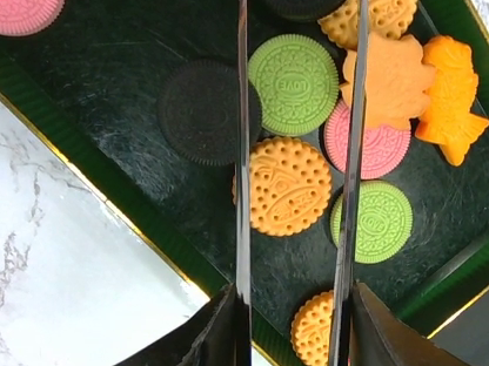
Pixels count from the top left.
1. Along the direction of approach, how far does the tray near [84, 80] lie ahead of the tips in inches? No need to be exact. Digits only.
4
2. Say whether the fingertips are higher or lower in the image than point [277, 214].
lower
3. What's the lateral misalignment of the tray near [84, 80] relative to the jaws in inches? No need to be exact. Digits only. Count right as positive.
-4
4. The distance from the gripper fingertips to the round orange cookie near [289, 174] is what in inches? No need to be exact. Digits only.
3
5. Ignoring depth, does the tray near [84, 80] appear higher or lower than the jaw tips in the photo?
higher
